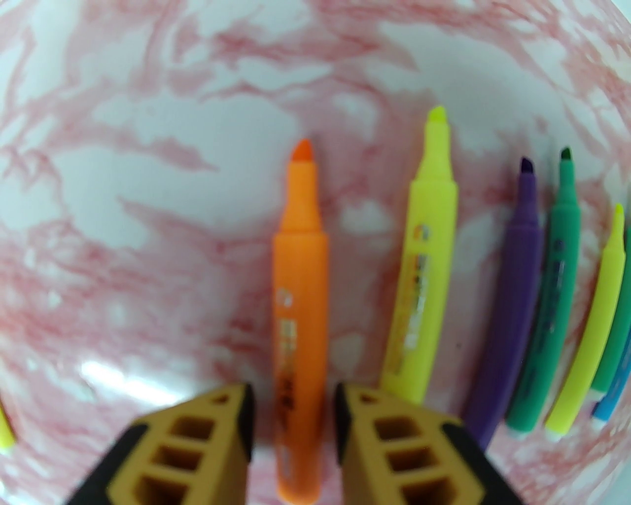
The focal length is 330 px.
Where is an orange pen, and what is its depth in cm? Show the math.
Location: (301, 242)
Edges: (274, 322), (327, 322)
Size in the image = 327 - 274 = 53 px
True size: about 1.4 cm
Distance from the camera = focal length * true size / size in the image = 330 * 1.4 / 53 = 8.7 cm
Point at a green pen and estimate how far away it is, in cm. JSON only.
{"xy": [564, 232], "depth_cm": 9.2}
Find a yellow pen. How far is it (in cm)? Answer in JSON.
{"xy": [432, 204], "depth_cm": 8.7}
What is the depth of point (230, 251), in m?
0.096
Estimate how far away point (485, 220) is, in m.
0.100
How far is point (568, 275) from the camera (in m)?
0.090
